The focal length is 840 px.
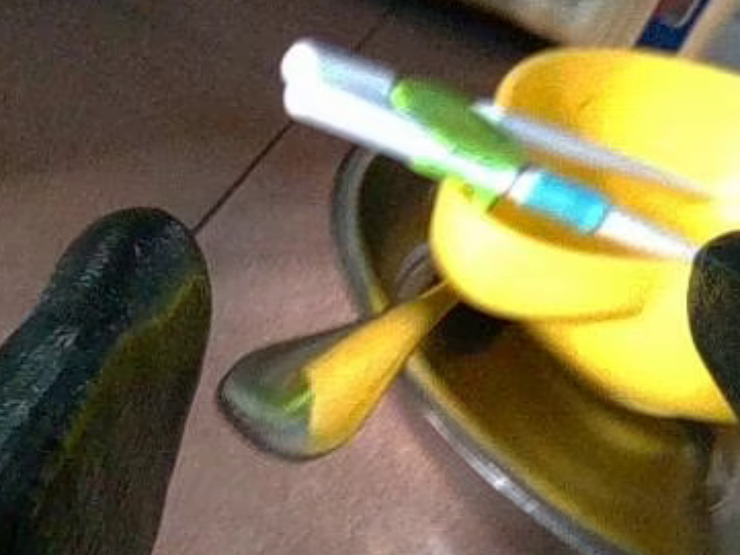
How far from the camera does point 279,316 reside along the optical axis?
17.7 cm

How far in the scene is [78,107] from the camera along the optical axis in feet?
0.69

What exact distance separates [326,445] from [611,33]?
26.0 centimetres

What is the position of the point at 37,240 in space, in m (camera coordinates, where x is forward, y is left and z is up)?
(0.171, 0.067, 0.008)

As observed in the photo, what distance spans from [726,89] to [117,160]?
159 mm

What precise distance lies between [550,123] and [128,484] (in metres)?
0.15

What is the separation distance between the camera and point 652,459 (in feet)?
0.60

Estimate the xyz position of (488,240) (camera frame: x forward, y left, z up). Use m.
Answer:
(0.141, -0.020, 0.006)

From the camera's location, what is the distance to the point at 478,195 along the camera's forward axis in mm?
137

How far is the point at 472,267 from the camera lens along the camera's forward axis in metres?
0.14

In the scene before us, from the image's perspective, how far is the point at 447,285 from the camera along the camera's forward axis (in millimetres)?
153

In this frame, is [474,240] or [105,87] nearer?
[474,240]

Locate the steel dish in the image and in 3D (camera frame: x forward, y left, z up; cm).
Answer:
(579, 533), at (13.0, -3.3, -4.0)

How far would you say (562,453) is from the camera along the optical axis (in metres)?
0.17

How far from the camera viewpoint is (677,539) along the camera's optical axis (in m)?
0.17

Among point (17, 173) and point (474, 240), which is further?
point (17, 173)

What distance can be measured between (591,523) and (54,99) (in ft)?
0.53

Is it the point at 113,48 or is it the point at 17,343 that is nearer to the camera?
the point at 17,343
